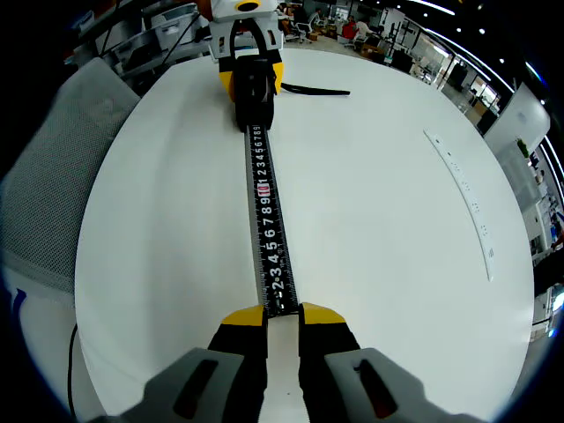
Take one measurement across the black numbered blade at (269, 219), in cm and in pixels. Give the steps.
True size ~ 2.5 cm
Edges: (251, 223), (281, 217)
Apparent size = sqrt((281 - 251)**2 + (223 - 217)**2) = 31 px
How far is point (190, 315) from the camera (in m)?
0.12
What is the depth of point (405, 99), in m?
0.32
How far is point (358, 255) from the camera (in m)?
0.15
